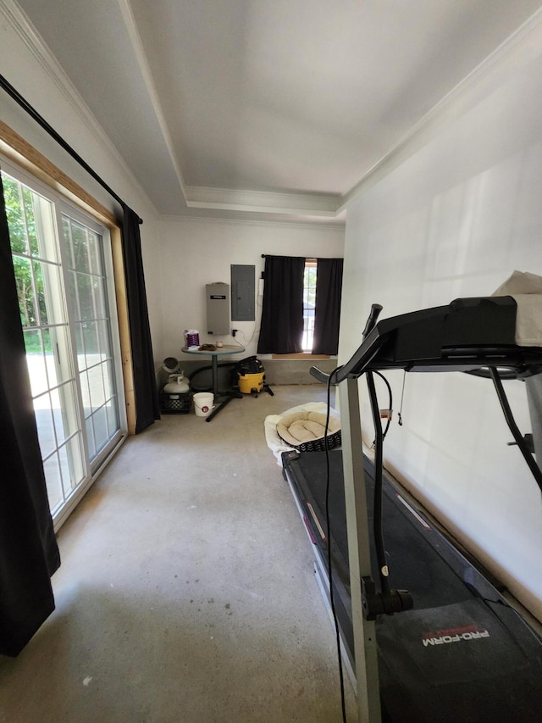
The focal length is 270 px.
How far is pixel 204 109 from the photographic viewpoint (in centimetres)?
211

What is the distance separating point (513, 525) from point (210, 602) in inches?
59.7

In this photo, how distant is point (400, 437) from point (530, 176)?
1.74 meters

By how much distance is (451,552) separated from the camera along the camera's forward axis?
1334mm

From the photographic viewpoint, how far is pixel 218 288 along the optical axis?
164 inches

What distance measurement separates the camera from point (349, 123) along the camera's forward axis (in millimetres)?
2242

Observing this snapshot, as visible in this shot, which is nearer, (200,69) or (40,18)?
(40,18)

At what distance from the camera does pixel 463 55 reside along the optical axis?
1.61 m

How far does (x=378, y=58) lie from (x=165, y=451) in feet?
10.8

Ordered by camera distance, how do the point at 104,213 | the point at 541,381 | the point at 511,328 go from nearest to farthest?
the point at 511,328 < the point at 541,381 < the point at 104,213

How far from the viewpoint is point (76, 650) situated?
1.09m

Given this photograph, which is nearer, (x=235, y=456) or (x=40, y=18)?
(x=40, y=18)

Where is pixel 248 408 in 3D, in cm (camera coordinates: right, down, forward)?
(-30, 63, 366)

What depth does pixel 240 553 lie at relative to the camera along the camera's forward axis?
1526 millimetres

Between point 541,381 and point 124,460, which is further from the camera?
point 124,460

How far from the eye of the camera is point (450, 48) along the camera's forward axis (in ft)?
5.16

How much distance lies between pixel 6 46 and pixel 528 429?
2.92m

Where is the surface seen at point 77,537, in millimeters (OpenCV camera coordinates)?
(-1153, 1050, 1617)

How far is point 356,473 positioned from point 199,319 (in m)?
3.94

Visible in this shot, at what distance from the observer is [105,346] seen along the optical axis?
98.5 inches

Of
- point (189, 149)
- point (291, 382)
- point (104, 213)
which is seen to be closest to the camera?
point (104, 213)

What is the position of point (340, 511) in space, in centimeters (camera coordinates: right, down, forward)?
(41, 89, 161)

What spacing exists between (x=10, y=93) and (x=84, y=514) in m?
2.24
